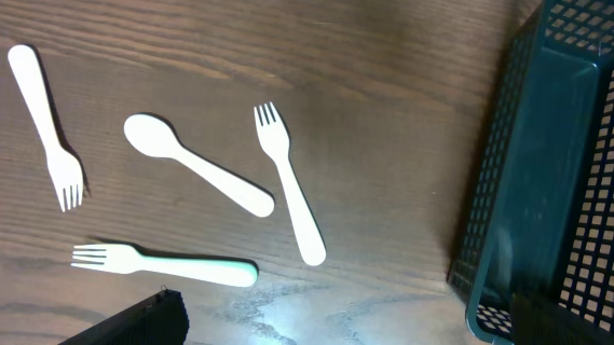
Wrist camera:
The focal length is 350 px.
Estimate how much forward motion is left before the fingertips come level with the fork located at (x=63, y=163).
Approximately 22.4 cm
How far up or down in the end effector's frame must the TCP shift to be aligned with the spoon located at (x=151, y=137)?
Down 3.0 cm
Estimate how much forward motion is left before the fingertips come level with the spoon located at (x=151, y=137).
Approximately 24.1 cm
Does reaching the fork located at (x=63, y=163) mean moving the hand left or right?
Left
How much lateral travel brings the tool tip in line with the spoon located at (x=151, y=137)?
Left 18.0 cm
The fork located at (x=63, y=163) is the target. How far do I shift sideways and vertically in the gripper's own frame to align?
Left 25.9 cm / down 5.0 cm
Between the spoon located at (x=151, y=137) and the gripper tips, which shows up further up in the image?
The spoon located at (x=151, y=137)
